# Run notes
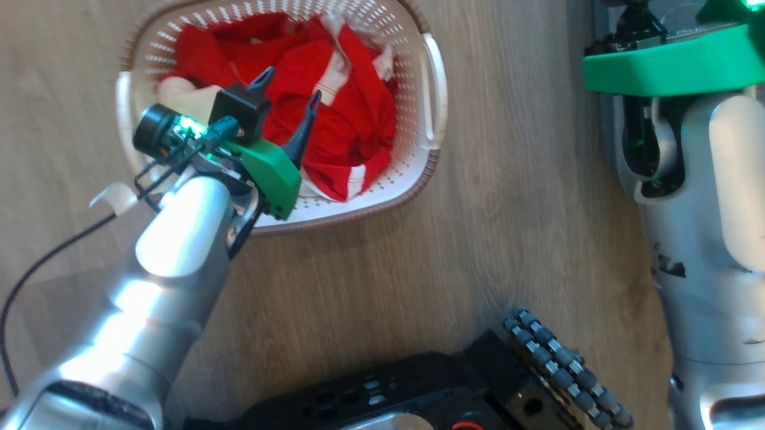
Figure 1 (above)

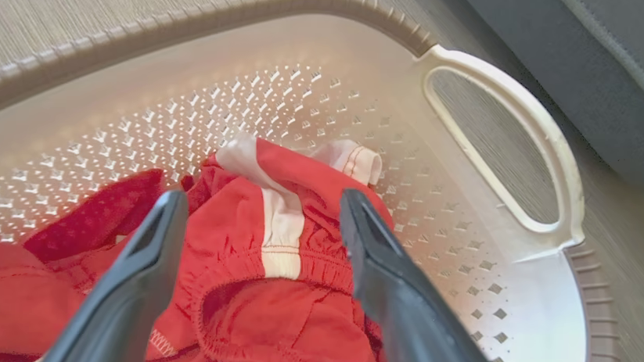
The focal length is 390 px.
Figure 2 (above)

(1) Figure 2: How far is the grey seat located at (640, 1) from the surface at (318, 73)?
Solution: Roughly 26.5 cm in a straight line.
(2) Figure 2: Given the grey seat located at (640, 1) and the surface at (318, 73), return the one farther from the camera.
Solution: That would be the grey seat located at (640, 1).
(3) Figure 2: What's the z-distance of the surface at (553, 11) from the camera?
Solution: The camera is 34.2 cm from the surface at (553, 11).
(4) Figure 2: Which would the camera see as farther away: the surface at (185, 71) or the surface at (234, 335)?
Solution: The surface at (234, 335) is the farther one.
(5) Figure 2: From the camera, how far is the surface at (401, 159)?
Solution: Roughly 23.3 cm from the viewpoint.
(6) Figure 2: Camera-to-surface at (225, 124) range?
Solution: Somewhere near 23.0 cm.
